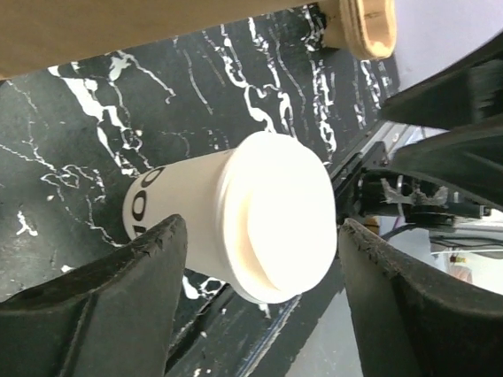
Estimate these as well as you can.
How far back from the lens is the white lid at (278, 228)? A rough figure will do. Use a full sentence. From the viewpoint of this photo, the white lid at (278, 228) is 19 cm away.
